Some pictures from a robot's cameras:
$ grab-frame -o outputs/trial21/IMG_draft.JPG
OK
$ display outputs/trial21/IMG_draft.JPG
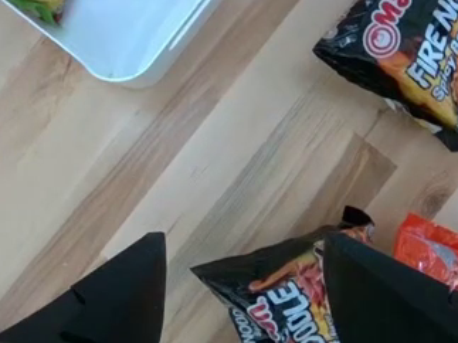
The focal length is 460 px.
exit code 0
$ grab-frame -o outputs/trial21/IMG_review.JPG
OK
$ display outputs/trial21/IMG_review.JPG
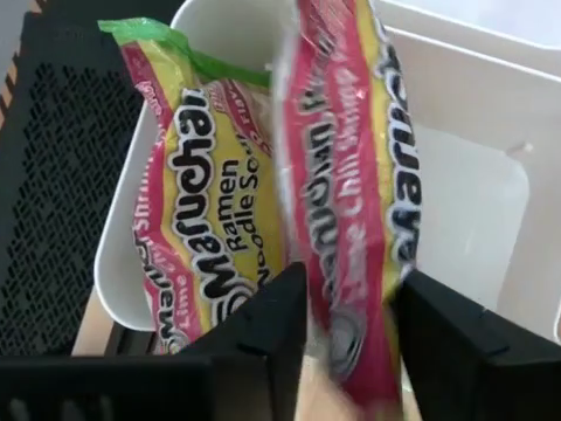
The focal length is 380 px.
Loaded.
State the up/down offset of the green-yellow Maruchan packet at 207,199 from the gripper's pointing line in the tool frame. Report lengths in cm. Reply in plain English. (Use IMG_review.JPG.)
Target offset 1.5 cm up.
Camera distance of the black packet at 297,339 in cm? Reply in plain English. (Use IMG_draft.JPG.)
Estimated at 27.9 cm.
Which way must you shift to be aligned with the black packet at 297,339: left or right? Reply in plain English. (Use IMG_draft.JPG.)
I'm going with right.
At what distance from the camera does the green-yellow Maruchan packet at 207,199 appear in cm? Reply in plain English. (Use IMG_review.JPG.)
It's 13.3 cm away.
